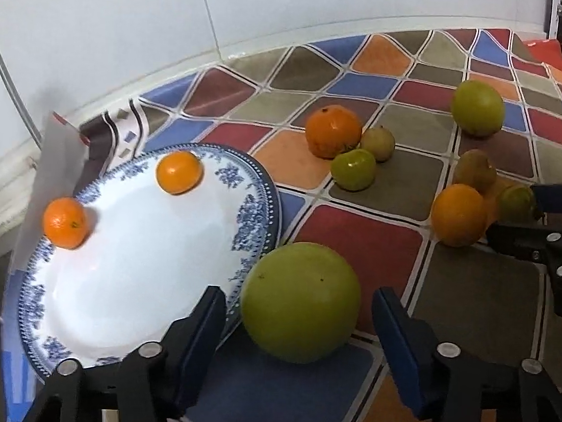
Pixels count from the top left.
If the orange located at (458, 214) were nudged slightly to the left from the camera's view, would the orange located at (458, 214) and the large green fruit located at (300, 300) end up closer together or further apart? closer together
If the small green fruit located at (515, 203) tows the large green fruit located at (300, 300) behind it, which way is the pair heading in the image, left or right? right
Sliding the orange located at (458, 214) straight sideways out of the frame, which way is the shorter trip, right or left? right
